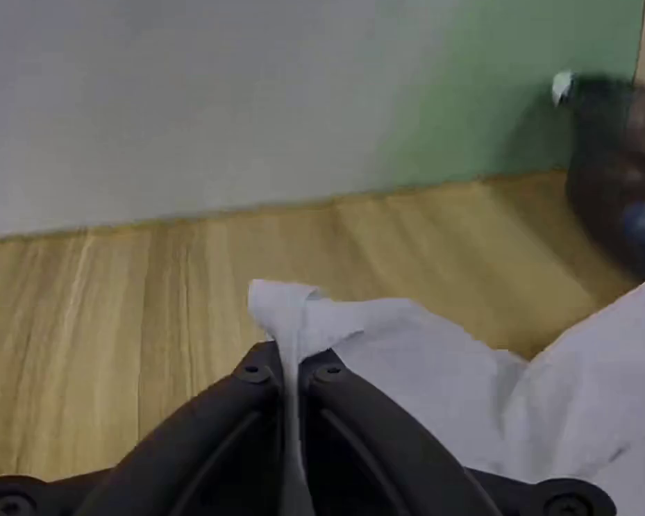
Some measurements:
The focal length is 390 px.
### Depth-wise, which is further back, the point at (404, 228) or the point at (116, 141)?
The point at (404, 228).

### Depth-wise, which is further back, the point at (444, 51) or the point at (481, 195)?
The point at (481, 195).

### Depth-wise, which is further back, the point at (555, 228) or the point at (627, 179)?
The point at (555, 228).

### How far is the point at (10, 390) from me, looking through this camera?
0.270 m.

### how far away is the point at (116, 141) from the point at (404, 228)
0.341 m.

